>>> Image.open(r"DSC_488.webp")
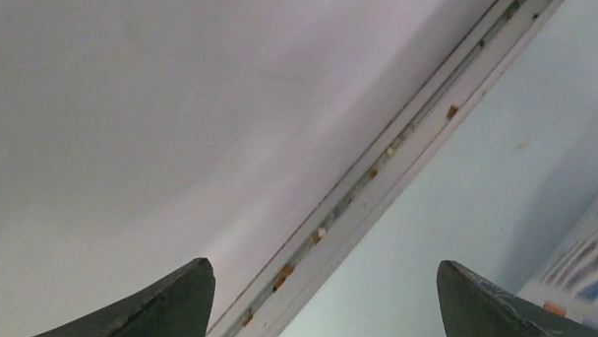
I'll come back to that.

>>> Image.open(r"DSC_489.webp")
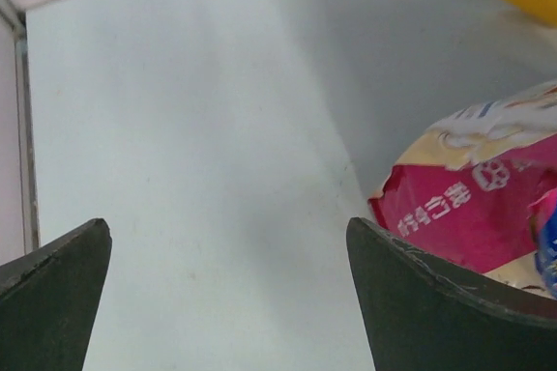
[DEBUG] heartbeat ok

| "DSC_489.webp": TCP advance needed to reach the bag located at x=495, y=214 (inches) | 2.6 |
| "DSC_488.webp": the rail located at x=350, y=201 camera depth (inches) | 12.9 |
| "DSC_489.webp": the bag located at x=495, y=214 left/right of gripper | right |
